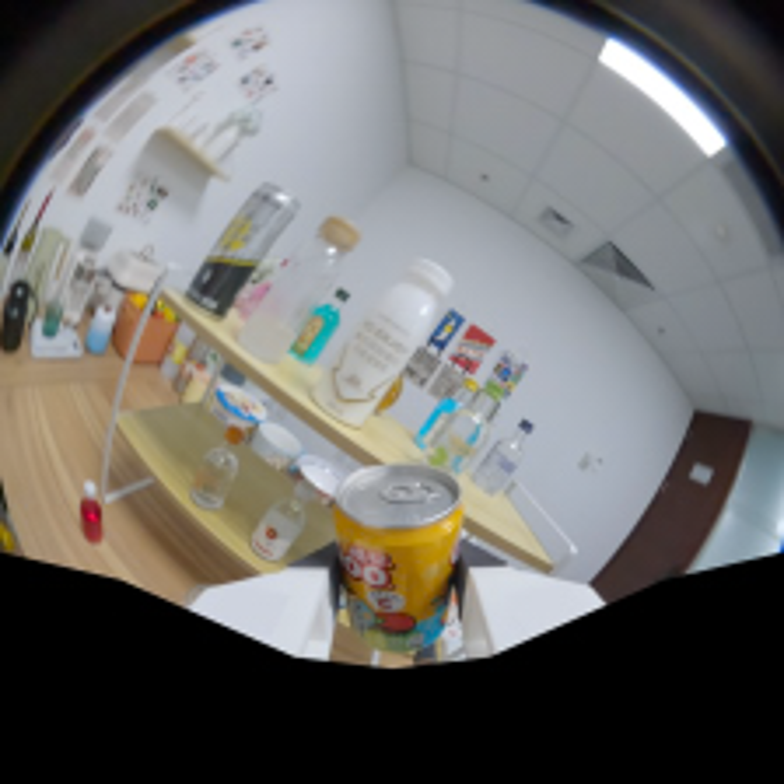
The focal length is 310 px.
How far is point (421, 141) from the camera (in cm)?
161.6
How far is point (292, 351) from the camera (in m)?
0.35
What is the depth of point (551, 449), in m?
2.01
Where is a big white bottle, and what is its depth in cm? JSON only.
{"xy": [390, 341], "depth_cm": 23.0}
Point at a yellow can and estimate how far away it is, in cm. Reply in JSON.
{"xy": [400, 558], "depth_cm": 8.8}
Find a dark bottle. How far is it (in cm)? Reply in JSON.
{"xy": [243, 250], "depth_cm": 24.0}
